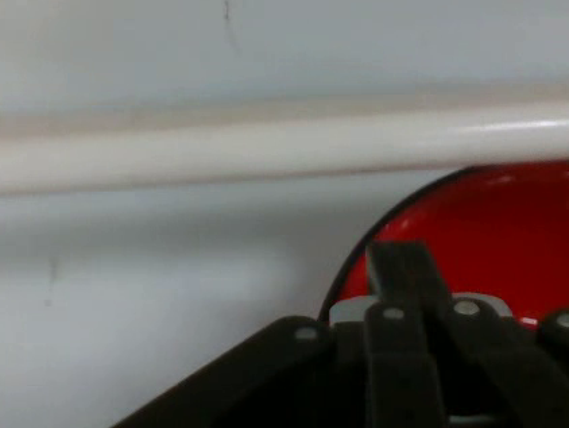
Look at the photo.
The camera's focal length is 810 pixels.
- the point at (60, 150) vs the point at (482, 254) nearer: The point at (60, 150)
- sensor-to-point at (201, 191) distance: 313 millimeters
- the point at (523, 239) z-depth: 256 millimeters
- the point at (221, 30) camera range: 346 millimeters
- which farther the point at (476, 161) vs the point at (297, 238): The point at (297, 238)
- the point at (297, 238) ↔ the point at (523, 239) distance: 85 millimeters
